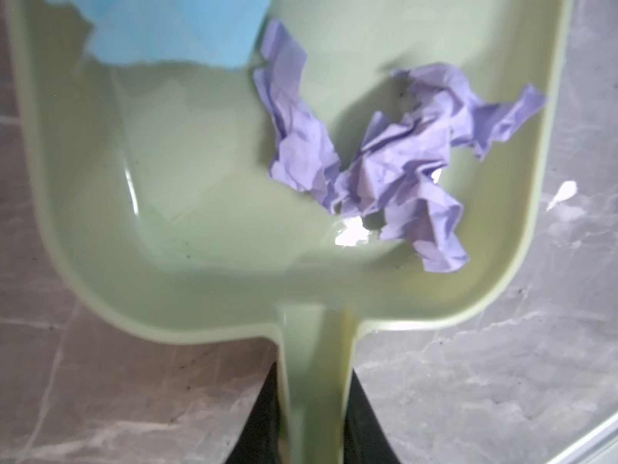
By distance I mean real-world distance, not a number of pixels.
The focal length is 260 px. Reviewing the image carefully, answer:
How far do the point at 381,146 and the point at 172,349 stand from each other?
9.4 centimetres

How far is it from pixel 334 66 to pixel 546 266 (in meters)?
0.112

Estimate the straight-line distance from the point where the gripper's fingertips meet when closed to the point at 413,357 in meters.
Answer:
0.046

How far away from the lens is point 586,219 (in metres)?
0.103

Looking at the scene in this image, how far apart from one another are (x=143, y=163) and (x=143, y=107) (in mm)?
14

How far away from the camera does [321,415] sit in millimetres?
74

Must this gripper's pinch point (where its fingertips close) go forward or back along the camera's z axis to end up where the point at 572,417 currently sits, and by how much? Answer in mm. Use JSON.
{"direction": "forward", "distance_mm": 38}

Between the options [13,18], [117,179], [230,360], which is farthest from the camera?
[230,360]

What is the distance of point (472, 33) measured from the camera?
78mm

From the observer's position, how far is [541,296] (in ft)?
0.359

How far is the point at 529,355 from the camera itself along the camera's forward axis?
118mm

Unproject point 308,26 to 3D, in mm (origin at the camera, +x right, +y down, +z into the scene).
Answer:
(0, -54, 72)

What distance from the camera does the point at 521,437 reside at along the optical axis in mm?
132

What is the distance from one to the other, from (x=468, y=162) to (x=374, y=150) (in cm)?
4.0

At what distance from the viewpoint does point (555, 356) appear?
0.120 meters

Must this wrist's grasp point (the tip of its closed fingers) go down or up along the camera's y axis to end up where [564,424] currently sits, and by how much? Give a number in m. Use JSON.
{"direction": "down", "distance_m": 0.043}

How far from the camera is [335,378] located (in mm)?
74

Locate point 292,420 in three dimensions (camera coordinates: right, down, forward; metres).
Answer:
(-0.004, 0.049, 0.074)

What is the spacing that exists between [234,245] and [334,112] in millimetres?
50

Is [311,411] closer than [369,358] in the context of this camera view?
Yes

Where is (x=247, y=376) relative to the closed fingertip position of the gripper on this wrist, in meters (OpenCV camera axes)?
(-0.024, 0.002, 0.005)

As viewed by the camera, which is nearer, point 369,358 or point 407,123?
point 407,123

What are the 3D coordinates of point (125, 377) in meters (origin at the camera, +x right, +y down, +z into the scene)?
(-0.065, 0.048, 0.093)

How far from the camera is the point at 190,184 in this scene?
7.8 centimetres

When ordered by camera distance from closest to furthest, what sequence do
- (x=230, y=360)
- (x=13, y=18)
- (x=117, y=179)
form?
(x=13, y=18) < (x=117, y=179) < (x=230, y=360)

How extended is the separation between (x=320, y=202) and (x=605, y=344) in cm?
15.6

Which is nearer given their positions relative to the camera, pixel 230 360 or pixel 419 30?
pixel 419 30
